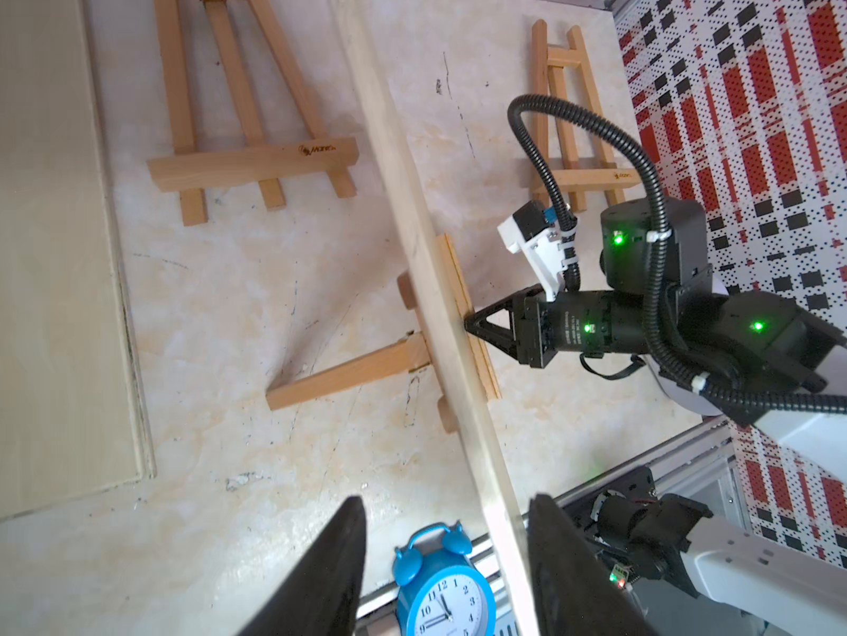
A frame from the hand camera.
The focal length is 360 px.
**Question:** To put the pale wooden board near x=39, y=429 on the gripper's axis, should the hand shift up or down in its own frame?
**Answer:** Down

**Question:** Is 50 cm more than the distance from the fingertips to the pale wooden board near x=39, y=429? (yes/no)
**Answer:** Yes

